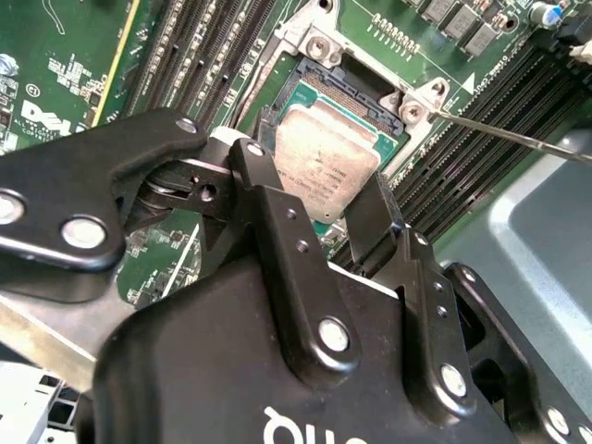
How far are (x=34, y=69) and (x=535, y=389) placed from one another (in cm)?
19.8

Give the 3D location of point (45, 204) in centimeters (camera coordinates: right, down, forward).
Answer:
(-4.2, -0.3, 6.2)

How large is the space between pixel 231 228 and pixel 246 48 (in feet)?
0.25

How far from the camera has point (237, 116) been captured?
0.502ft

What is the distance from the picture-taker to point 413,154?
16.6 centimetres

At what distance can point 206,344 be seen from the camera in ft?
0.20

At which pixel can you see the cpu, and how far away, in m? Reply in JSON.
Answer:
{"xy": [326, 163], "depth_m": 0.149}

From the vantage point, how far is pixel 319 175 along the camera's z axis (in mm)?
152

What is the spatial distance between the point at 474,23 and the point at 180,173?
0.12 m

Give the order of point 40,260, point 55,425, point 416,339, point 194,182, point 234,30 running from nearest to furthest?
point 40,260
point 416,339
point 194,182
point 234,30
point 55,425

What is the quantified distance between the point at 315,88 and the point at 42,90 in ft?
0.36

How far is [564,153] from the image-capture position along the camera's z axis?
105 mm

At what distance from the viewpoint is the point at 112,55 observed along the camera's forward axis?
5.51 inches

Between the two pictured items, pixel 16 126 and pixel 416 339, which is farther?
pixel 16 126

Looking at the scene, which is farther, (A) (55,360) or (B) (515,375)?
(B) (515,375)

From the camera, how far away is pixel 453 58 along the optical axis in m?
0.14

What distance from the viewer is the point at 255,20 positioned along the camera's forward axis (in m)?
0.13

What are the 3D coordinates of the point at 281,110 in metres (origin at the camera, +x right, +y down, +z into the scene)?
(-0.005, -0.043, 0.144)
